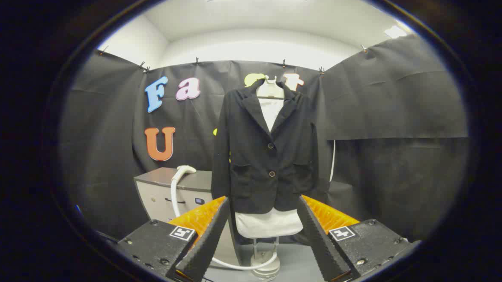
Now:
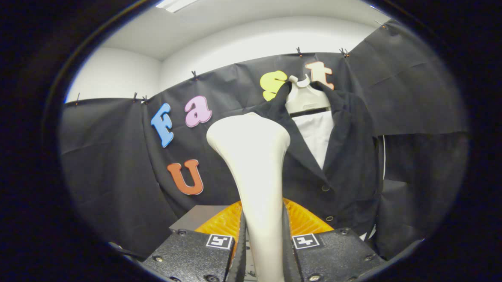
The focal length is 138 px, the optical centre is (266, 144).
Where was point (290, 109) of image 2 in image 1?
[258, 94]
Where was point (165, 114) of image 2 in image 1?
[161, 85]
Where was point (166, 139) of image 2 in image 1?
[154, 105]
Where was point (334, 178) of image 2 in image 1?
[278, 139]
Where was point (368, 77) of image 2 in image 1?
[332, 92]
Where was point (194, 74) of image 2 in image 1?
[197, 60]
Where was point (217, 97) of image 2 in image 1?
[208, 82]
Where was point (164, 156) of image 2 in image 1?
[145, 120]
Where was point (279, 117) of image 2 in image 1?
[250, 95]
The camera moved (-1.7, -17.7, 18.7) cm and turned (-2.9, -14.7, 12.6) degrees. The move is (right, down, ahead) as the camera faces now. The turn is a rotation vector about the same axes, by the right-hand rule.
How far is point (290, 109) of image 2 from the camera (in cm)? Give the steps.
In image 1: (258, 94)
Lens distortion: too large to triangulate
Depth ≈ 38.5 cm
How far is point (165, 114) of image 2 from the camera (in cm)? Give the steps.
In image 1: (161, 85)
Lens distortion: too large to triangulate
Depth ≈ 79.7 cm
